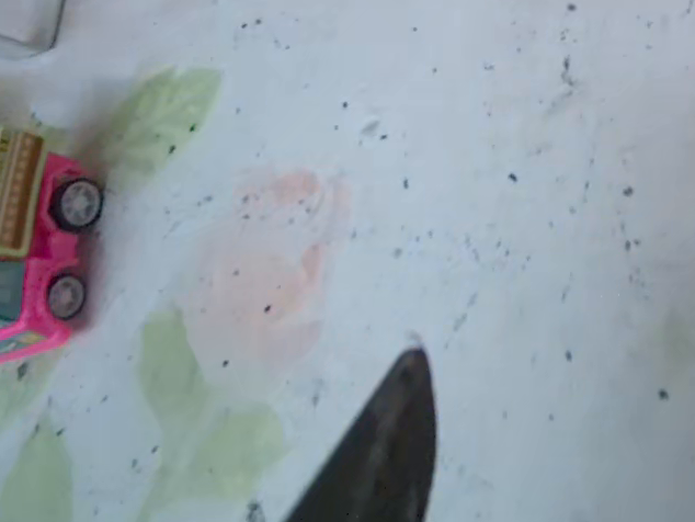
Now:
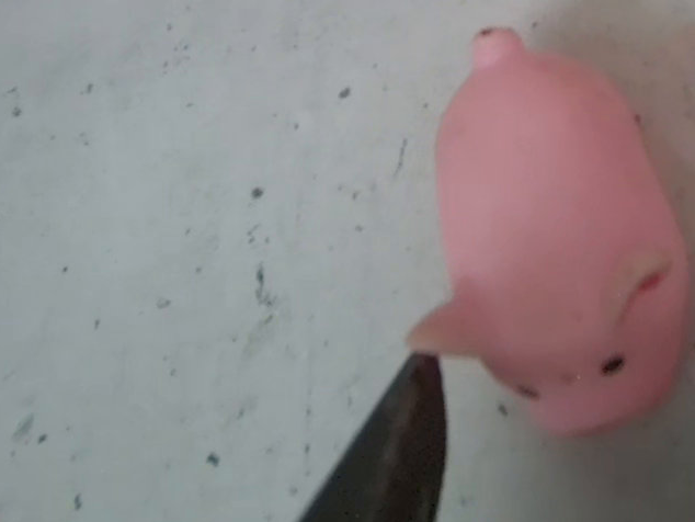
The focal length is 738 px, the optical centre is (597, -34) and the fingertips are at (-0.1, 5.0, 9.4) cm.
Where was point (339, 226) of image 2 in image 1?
[633, 42]
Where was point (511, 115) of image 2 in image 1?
out of view
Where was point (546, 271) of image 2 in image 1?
out of view
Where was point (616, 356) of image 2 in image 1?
out of view
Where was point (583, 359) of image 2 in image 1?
out of view
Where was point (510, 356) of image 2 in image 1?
out of view
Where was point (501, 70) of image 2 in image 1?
out of view
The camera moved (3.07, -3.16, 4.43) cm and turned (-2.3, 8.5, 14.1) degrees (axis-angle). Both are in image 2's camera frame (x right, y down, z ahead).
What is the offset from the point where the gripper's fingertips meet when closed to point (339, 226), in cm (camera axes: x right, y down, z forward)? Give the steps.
Same point in image 1: (633, 42)
Lens distortion: small
With the camera's turn undone = (633, 42) rotated by (2.3, -8.5, -14.1) degrees = (538, 15)
Shift in y = 15 - 226 = -211 px
Pixels from centre = 15 - (-34) = 49 px
Depth = (focal length * move down - pixels from centre * move ahead) / shift = (738 * (-3.16) - 49 * 4.43) / (-211) = (-2332.08 - 217.07) / (-211) = -2549.15 / (-211) = 12.1 cm
Right of the camera ≈ -4.2 cm
Down from the camera ≈ 4.0 cm
From the fingertips = (right, down, depth) - fingertips = (-4.2, 4.0, 12.1) - (-0.1, 5.0, 9.4) = (-4.1, -1.0, 2.7) cm
Between the fingers? no
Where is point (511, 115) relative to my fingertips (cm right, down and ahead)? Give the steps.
Same point in image 1: out of view, so can't triangulate
Depth ≈ 9.8 cm
Right of the camera = (x - centre x) * depth / focal length = (511 - 597) * 9.8 / 738 = -1.1 cm
Down from the camera = (y - centre y) * depth / focal length = (115 - (-34)) * 9.8 / 738 = 2.0 cm
From the fingertips = (right, down, depth) - fingertips = (-1.1, 2.0, 9.8) - (-0.1, 5.0, 9.4) = (-1.0, -3.0, 0.4) cm
Between the fingers? no
